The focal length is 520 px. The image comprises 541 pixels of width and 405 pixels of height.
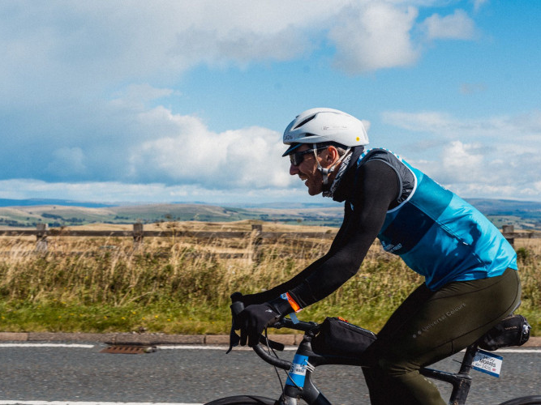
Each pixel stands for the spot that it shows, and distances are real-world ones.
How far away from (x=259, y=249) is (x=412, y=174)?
29.2ft

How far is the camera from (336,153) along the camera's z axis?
7.57ft

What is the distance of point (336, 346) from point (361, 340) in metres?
0.11

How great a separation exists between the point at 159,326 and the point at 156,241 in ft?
13.4

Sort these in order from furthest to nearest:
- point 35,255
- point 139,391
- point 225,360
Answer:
point 35,255 → point 225,360 → point 139,391

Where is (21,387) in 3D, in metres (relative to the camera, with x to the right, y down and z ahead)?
(-2.28, 1.70, 4.85)

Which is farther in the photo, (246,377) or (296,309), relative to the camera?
(246,377)

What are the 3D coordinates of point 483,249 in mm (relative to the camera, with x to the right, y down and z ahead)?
(948, 211, 2300)

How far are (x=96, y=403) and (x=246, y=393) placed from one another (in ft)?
4.16

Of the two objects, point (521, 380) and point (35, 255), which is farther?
point (35, 255)

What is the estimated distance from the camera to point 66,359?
5.77 m

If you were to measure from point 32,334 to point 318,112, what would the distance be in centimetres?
589

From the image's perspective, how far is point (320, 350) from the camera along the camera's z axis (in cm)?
219

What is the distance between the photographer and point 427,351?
2159 mm

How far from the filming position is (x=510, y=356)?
5.73 m

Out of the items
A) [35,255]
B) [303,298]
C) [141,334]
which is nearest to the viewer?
[303,298]

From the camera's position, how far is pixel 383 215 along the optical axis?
6.87 ft

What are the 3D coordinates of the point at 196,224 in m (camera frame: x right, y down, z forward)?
(-1.64, 0.50, 11.68)

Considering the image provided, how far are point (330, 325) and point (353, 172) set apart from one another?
0.67 metres

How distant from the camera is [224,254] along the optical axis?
10.6 meters

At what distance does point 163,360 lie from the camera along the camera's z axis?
5.70 meters

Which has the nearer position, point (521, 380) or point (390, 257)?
point (521, 380)

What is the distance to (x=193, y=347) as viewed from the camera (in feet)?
20.6
